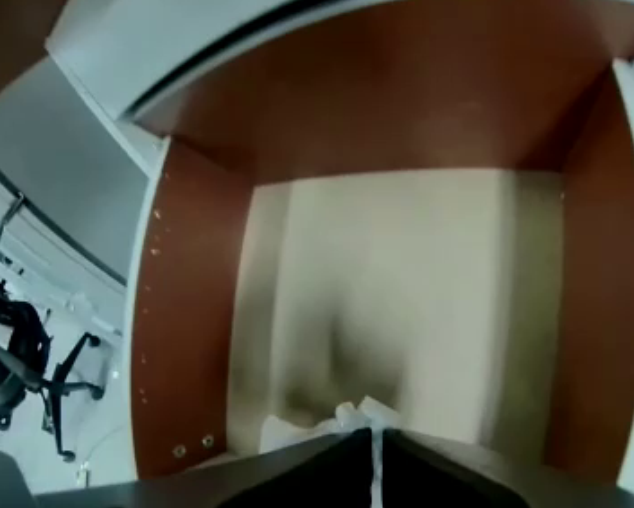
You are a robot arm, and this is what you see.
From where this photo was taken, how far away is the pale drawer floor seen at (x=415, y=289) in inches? Its depth is about 7.9 in.
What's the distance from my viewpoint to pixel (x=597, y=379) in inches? Maybe 3.3 in.
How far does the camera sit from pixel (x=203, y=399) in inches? Somewhere near 9.0 in.
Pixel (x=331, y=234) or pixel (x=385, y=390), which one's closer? Closer: pixel (x=385, y=390)
